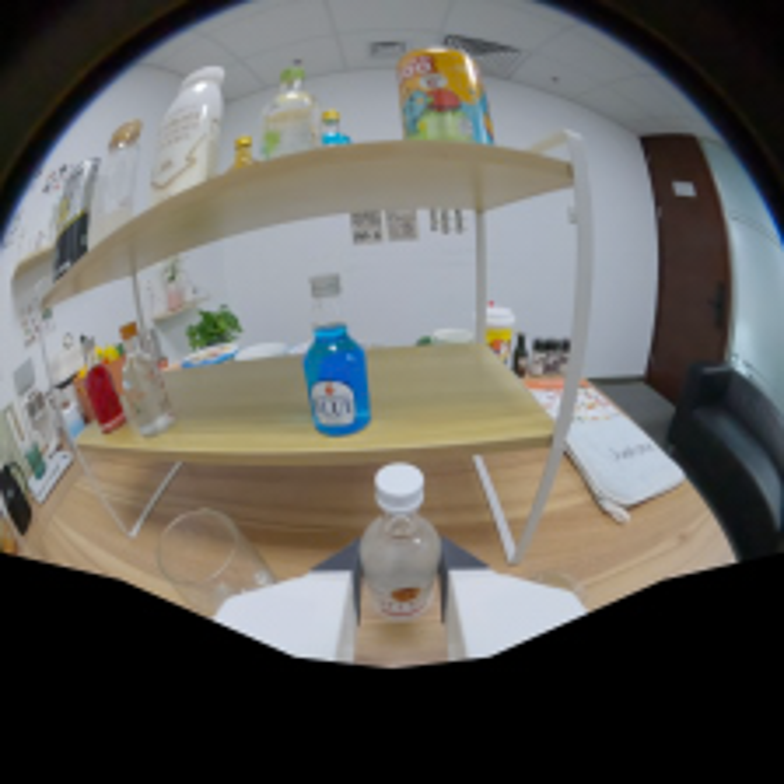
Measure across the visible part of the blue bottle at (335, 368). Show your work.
Real span ≈ 9.6 cm
Endpoints: (327, 278), (342, 435)
Apparent span = √((342 − 327)² + (435 − 278)²) = 158 px
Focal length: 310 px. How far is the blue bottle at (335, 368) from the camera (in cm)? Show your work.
Distance = focal length × real span ÷ apparent span = 310 × 9.6 ÷ 158 = 18.8 cm
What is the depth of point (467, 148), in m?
0.11
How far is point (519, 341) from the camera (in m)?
0.62
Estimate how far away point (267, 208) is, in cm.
19.1
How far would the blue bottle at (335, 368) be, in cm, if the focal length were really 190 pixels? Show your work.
Distance = focal length × real span ÷ apparent span = 190 × 9.6 ÷ 158 = 11.5 cm
